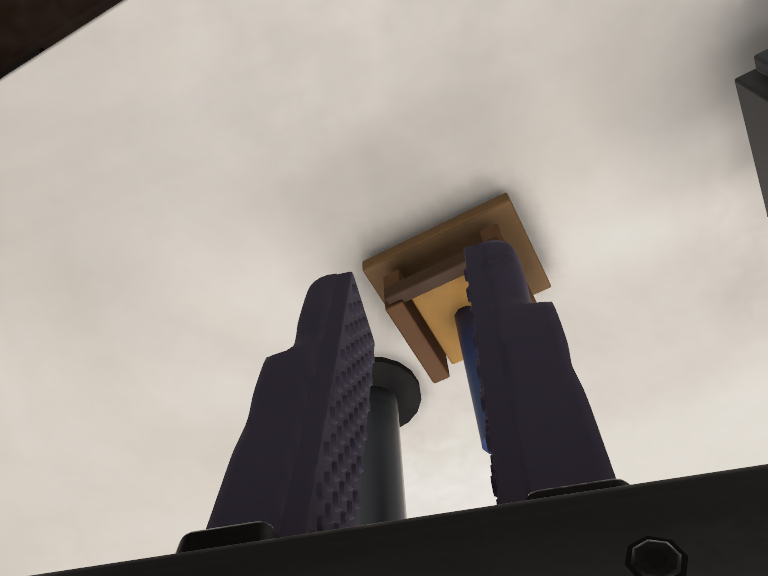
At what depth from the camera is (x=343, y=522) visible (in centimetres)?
10.2

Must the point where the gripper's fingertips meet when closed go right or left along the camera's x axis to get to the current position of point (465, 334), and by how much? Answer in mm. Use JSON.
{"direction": "right", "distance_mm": 55}

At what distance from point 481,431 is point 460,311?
0.422 ft

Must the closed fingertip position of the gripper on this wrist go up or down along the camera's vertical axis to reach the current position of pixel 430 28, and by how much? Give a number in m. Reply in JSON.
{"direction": "up", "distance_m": 0.196}

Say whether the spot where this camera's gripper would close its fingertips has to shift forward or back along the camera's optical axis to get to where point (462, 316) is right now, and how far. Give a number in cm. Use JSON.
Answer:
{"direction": "forward", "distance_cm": 38.8}

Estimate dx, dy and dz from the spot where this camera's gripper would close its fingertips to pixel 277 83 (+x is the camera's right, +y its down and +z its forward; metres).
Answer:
(-0.090, -0.160, 0.375)

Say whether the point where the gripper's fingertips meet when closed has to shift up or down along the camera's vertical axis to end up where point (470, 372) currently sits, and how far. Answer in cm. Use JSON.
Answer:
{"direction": "down", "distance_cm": 5.9}

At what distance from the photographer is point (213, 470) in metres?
0.757

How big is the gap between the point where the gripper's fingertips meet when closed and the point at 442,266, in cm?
38.1

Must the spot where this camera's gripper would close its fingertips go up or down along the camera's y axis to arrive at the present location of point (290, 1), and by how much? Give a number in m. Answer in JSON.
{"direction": "up", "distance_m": 0.210}

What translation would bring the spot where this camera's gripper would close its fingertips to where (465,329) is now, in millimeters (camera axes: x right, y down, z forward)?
(55, 30, 374)

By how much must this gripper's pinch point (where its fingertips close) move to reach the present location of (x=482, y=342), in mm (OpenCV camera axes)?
(9, 7, -40)

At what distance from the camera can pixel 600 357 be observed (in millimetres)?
690

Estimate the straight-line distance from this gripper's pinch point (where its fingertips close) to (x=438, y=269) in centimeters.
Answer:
38.0

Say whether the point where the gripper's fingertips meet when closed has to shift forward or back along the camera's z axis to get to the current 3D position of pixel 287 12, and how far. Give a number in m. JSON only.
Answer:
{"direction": "forward", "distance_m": 0.347}

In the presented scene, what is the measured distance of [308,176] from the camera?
571mm

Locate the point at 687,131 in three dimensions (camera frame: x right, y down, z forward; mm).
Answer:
(250, -129, 562)

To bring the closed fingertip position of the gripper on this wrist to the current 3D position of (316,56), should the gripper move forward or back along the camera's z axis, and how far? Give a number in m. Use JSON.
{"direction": "forward", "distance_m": 0.365}
